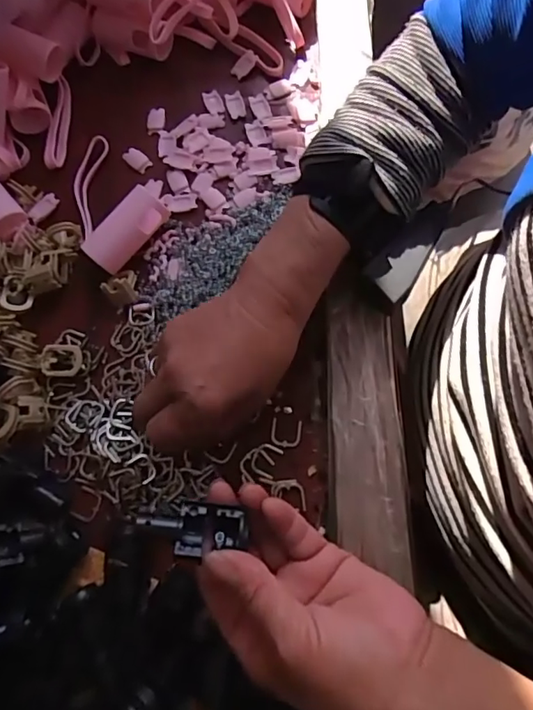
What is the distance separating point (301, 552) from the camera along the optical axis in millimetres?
285

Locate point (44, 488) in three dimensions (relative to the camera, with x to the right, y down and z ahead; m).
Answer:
(-0.136, 0.079, 0.338)

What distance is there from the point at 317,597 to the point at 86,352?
0.209 metres

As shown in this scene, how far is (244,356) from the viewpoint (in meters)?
0.289

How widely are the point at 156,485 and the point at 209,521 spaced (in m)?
0.078

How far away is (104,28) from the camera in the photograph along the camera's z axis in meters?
0.401

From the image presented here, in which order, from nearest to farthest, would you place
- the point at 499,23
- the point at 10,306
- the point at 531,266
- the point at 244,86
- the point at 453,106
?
the point at 531,266
the point at 499,23
the point at 453,106
the point at 10,306
the point at 244,86

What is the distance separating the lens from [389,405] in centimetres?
32.7

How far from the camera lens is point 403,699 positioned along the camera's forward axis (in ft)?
0.770

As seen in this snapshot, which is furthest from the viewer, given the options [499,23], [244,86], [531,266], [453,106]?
[244,86]

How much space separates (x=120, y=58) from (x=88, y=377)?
0.275 metres

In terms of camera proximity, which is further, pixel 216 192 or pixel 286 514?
pixel 216 192

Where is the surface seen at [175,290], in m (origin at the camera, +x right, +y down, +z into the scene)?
(-0.064, -0.047, 0.366)

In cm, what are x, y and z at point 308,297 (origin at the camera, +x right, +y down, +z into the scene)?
(2.3, -3.3, 29.3)

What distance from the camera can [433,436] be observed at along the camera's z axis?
13.87 inches

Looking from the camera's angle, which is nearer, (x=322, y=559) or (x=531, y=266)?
(x=531, y=266)

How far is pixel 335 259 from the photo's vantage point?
29.5 centimetres

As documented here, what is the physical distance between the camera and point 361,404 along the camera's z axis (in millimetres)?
329

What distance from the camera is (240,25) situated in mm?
397

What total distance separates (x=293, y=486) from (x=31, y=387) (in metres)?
0.184

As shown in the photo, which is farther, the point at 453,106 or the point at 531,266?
the point at 453,106

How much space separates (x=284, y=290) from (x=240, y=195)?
0.421 ft

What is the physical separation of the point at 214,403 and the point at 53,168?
24.8cm
